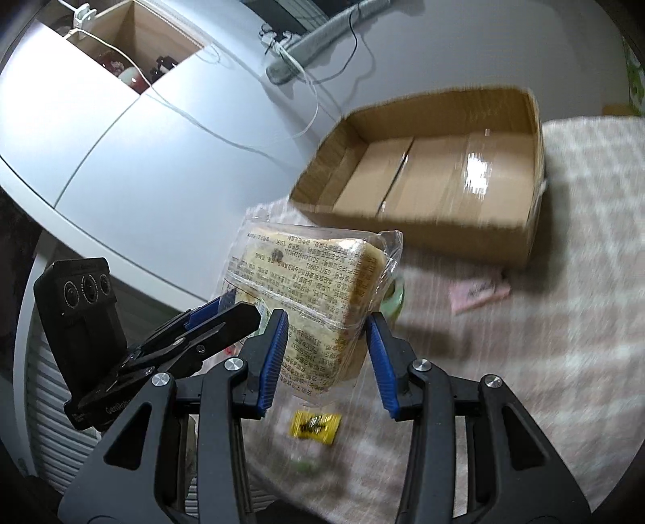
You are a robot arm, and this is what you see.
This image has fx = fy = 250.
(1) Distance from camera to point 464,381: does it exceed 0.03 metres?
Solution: yes
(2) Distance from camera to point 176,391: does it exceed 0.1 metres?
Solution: no
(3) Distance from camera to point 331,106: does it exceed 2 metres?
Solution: no
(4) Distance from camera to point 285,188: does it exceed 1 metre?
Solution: no
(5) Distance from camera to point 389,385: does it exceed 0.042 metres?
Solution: yes
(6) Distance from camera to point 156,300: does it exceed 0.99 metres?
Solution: no
